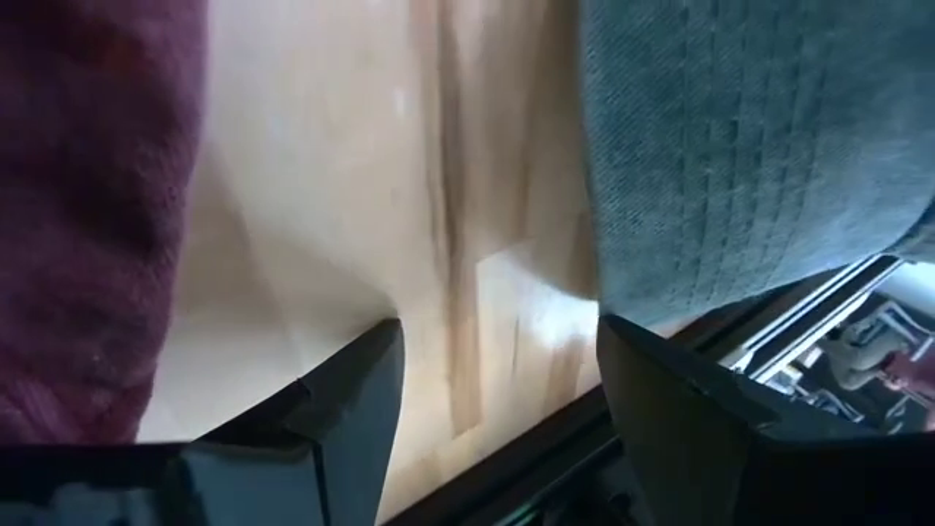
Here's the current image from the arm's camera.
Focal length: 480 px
### In the wrist camera, up or down from the end effector centerline, how far is the dark green hat at <731, 146> in cm? Answer in JSON. Use signs: + is down.
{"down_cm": -4.2}

### What's the distance to the maroon hat at <88, 219> from the camera position in cm? Answer in JSON.
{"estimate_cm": 6.0}

### How far apart sideways are the gripper tips and the dark green hat at <731, 146>, and in what direction in cm? Answer in JSON. Use signs: + is right.
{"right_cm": 4.8}

### Report the horizontal and vertical correction that brings the gripper in line with the maroon hat at <88, 219>. (in cm) Answer in JSON. Use signs: + is right and down.
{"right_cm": -5.8, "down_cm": -3.9}

### How far ahead of the fingertips is the dark green hat at <731, 146>, measured along the gripper's pointing direction in cm? Answer in JSON.
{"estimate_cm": 1.1}

